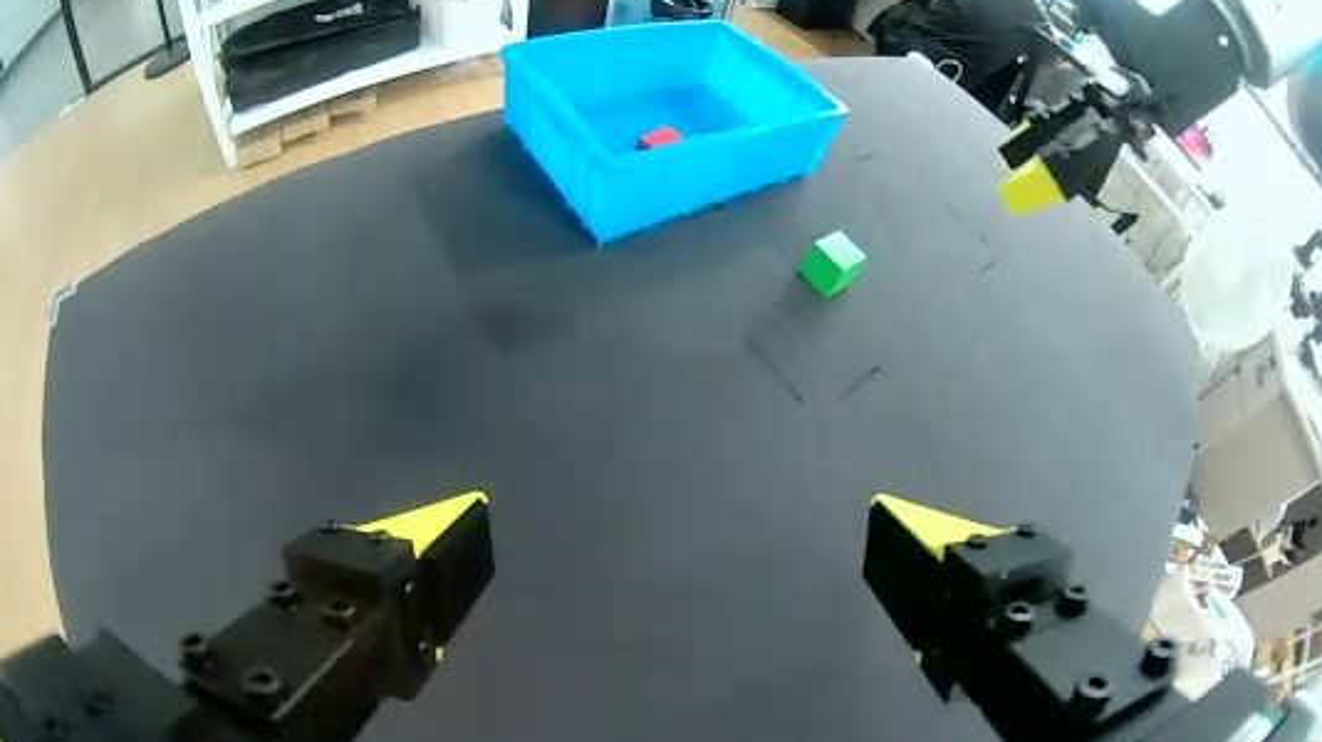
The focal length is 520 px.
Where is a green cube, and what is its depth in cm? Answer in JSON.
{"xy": [830, 263], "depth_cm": 33.3}
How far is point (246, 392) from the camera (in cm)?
21.8
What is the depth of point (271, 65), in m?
1.115
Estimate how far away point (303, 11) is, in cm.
117.9
